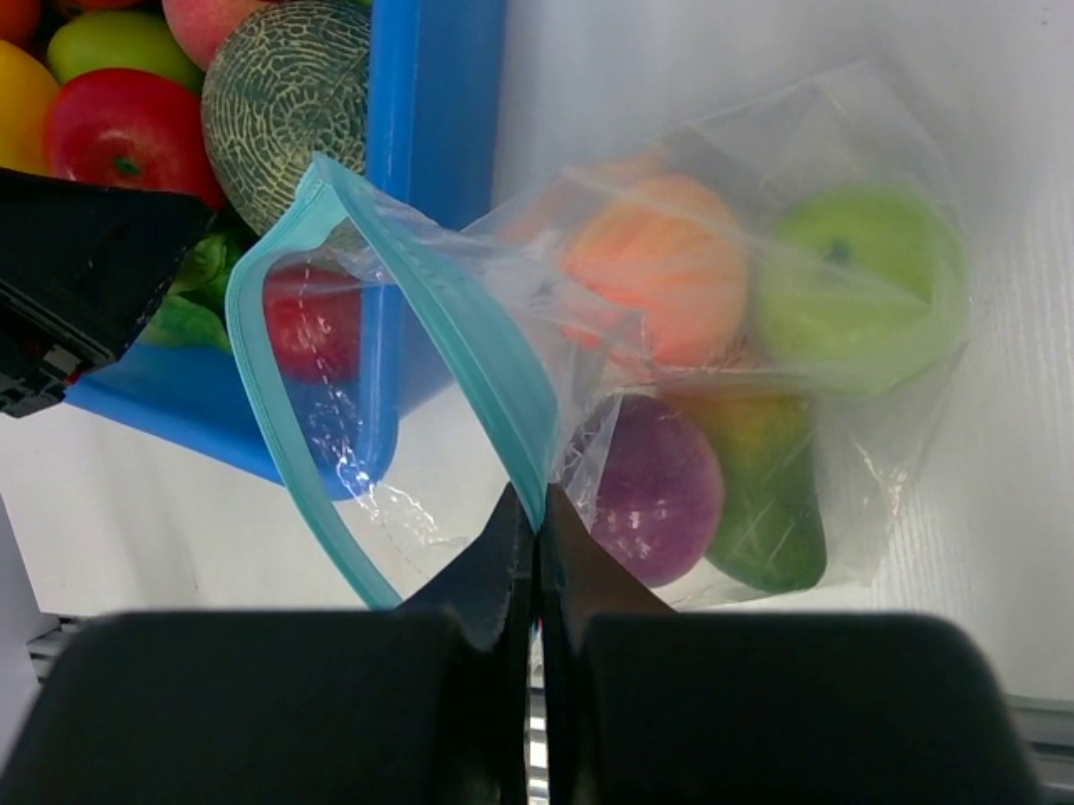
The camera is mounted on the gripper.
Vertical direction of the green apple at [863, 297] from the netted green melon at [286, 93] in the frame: down
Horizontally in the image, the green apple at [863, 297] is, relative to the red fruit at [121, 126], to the right.
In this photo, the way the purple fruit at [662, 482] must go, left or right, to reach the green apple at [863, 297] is right.
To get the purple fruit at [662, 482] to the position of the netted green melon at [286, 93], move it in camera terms 147 millimetres left, 153 millimetres up and 16 millimetres forward.
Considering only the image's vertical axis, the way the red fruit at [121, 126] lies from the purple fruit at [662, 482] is up.
